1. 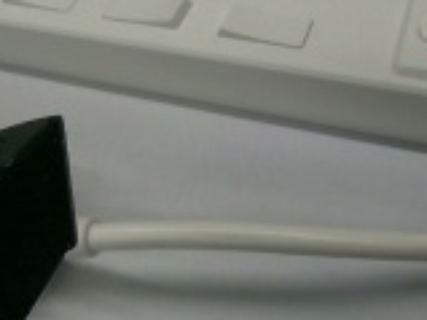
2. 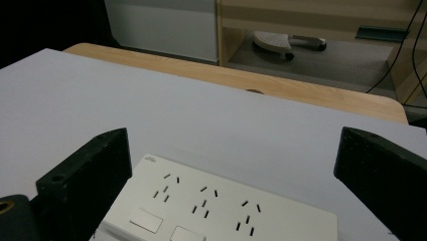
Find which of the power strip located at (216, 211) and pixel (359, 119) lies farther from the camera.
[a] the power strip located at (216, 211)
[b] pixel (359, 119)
b
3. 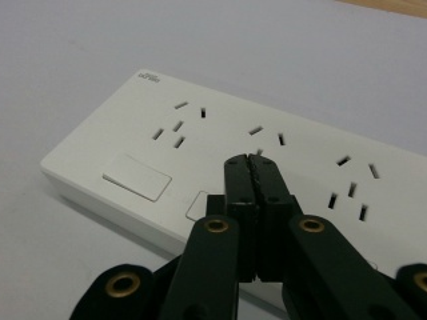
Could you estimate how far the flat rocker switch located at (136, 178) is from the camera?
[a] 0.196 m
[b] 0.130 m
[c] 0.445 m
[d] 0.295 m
b
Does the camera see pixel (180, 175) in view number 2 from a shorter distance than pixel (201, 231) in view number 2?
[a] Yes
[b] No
b
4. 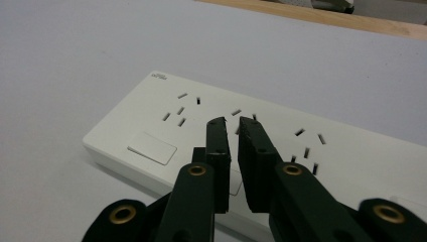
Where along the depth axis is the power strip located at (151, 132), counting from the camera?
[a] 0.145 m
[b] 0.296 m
a
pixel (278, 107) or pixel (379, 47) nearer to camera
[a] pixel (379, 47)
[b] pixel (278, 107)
b
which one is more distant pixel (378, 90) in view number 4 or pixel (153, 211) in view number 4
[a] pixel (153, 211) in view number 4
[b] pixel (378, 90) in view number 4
b
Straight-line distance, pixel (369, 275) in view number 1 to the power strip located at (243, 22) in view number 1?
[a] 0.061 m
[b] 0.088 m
b
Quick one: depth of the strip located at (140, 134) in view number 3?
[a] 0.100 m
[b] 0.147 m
b
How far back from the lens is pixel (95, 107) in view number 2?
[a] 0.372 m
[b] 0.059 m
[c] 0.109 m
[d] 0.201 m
a
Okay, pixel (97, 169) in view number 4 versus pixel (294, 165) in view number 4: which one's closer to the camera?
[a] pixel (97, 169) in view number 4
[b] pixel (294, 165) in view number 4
b
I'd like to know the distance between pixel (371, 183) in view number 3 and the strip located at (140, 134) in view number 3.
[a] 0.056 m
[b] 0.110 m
b
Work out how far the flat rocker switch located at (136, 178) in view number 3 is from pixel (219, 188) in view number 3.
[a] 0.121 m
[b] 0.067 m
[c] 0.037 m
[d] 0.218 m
c
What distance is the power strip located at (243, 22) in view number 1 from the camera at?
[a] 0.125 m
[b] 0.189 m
b
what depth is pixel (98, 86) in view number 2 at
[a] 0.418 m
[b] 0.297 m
a
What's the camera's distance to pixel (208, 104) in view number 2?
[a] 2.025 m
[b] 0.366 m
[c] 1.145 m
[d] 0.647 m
b
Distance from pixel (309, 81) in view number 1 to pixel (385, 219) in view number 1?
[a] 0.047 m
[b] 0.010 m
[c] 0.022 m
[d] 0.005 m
a
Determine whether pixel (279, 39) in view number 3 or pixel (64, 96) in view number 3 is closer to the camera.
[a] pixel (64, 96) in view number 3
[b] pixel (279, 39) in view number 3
a
